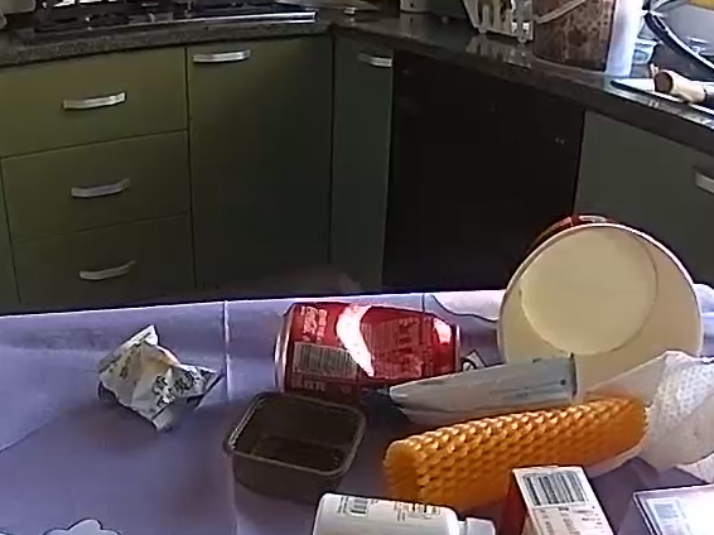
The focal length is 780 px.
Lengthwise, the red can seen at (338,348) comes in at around 0.110 meters.
